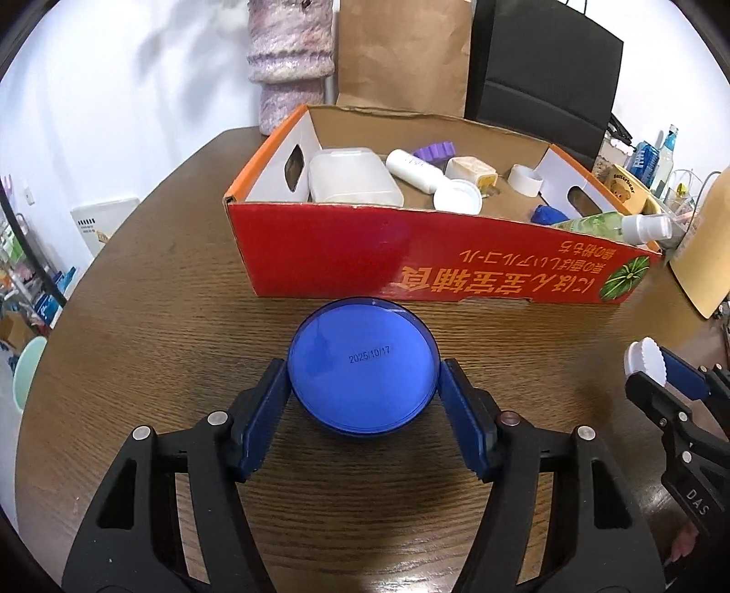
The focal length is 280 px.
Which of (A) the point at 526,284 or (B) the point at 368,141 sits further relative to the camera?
(B) the point at 368,141

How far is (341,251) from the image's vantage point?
0.138 m

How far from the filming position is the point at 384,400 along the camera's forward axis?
10.6 cm

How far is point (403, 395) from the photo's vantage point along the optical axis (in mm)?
108

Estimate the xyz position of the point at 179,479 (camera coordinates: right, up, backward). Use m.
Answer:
(-0.090, -0.093, -0.090)

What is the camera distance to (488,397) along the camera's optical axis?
3.44 inches

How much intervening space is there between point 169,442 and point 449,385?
0.103 m

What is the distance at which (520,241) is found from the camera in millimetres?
131

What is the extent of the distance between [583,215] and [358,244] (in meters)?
0.272

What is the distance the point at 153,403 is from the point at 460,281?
19.1 cm

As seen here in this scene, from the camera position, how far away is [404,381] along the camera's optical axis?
0.367 ft

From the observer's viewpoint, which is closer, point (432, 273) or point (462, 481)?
point (462, 481)

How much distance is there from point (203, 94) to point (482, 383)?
0.623m

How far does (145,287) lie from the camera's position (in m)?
0.167

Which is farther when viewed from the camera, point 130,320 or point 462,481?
point 130,320

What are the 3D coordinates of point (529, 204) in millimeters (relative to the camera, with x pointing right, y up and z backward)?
(199, 102, -284)

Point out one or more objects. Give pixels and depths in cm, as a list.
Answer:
- round blue lid-topped container [363, 367]: 11.4 cm
- brown wooden table [160, 283]: 17.1 cm
- red cardboard box [411, 260]: 14.3 cm

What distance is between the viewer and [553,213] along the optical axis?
0.787 feet
